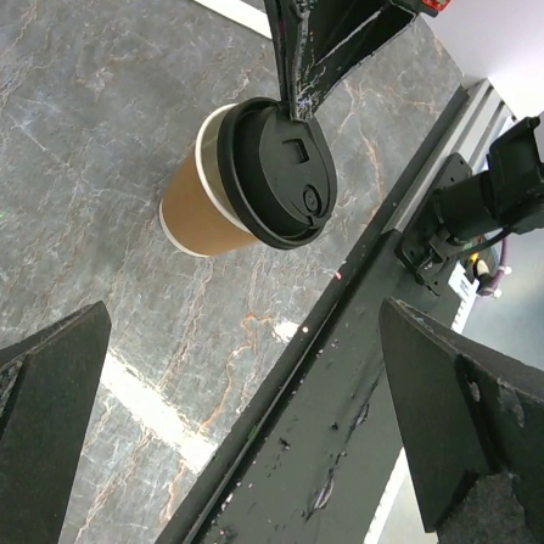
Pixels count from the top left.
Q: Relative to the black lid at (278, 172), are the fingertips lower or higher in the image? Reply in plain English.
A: In the image, the fingertips appear lower than the black lid at (278, 172).
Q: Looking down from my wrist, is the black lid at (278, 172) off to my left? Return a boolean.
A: false
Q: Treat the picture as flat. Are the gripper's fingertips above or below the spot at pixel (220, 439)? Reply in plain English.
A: In the picture, the gripper's fingertips are above the spot at pixel (220, 439).
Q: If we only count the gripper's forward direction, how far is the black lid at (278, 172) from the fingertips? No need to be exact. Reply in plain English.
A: About 113 millimeters.
